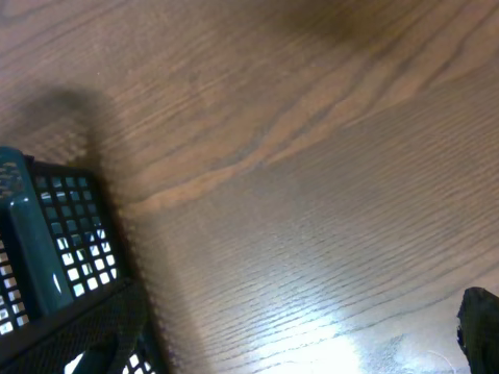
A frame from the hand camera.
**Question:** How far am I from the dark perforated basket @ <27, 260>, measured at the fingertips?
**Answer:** 34.4 cm

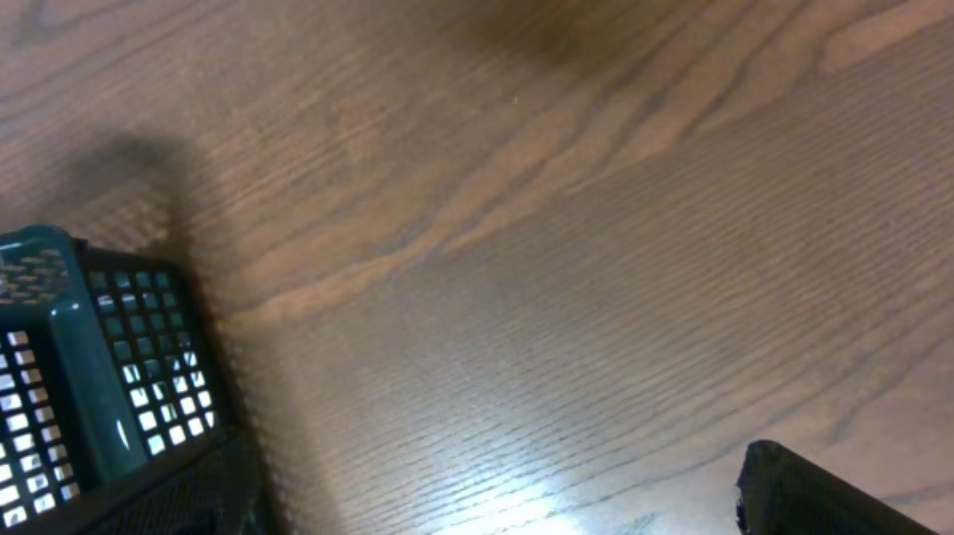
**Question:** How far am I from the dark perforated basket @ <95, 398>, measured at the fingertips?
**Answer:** 33.6 cm

